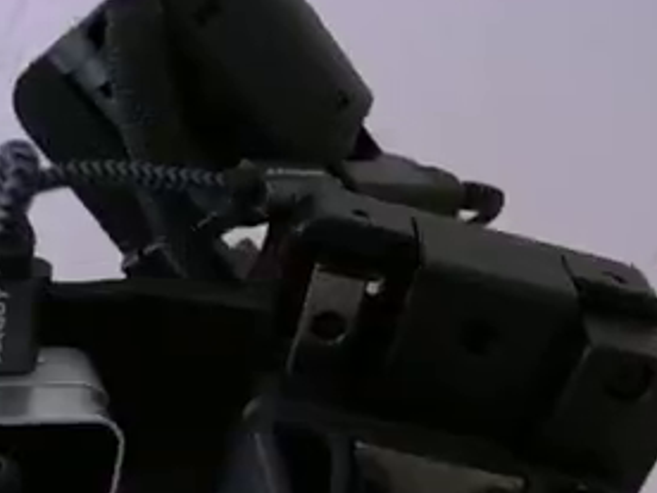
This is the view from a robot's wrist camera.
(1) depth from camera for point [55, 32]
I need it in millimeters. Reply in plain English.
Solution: The depth of point [55, 32] is 796 mm.
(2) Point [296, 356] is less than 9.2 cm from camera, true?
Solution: No
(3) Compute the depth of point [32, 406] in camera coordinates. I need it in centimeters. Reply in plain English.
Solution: From the lens, point [32, 406] is about 15 cm away.
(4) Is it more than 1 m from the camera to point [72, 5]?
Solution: No
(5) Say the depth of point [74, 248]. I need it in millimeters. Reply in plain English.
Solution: The distance between the lens and point [74, 248] is 831 mm.
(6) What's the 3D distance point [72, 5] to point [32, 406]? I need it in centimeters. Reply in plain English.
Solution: Measured in 3D, the distance from point [72, 5] to point [32, 406] is 70 cm.
